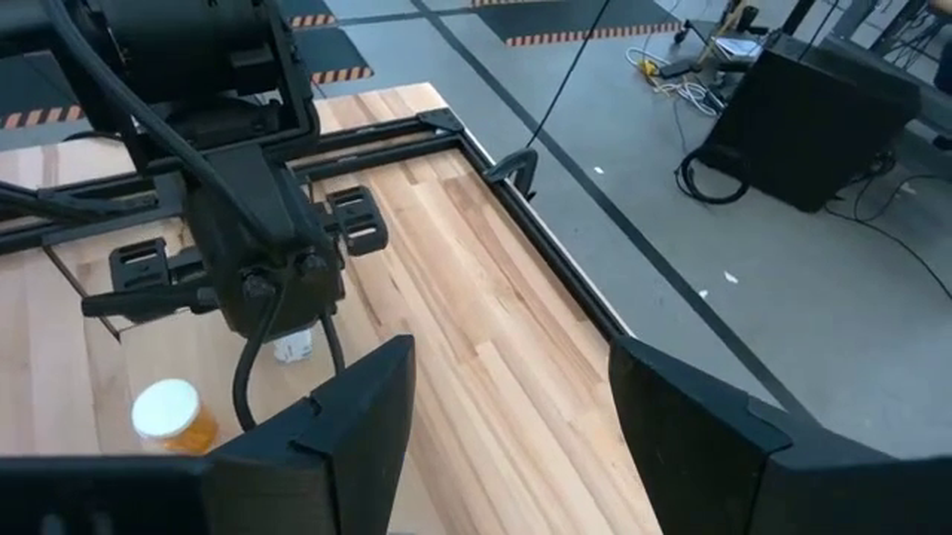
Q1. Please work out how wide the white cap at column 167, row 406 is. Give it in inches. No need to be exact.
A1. 2 inches

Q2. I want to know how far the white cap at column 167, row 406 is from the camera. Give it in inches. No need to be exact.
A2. 14 inches

